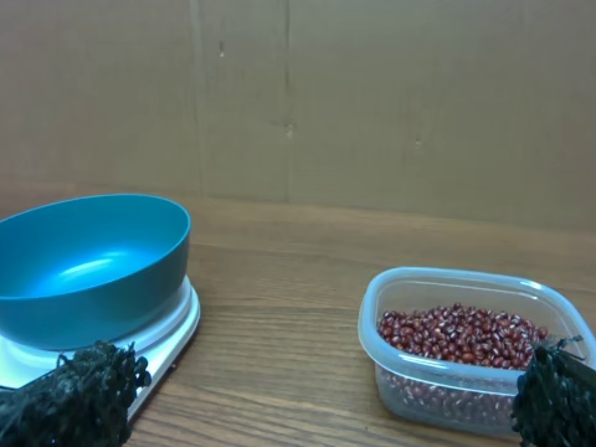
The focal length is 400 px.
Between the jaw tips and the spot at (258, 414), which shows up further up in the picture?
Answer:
the jaw tips
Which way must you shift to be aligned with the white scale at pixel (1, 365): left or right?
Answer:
left
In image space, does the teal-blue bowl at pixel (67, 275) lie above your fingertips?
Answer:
yes
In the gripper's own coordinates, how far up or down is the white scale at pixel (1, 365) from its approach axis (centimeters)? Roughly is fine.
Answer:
down 15 centimeters
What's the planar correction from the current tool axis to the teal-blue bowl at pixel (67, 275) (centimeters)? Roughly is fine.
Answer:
left 25 centimeters, down 13 centimeters
